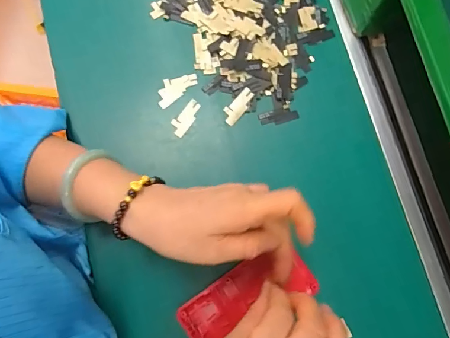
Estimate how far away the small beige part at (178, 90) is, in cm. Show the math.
Edges: (158, 104), (196, 74)
True span ≈ 5.0 cm
Apparent span = √((196 − 158)² + (104 − 74)²) = 48 px
Focal length ≈ 380 px
Depth = focal length × true span / apparent span = 380 × 5.0 / 48 = 39.6 cm
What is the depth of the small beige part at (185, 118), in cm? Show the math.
Edges: (200, 104), (174, 133)
True span ≈ 3.9 cm
Apparent span = √((200 − 174)² + (133 − 104)²) = 39 px
Depth = focal length × true span / apparent span = 380 × 3.9 / 39 = 38.0 cm
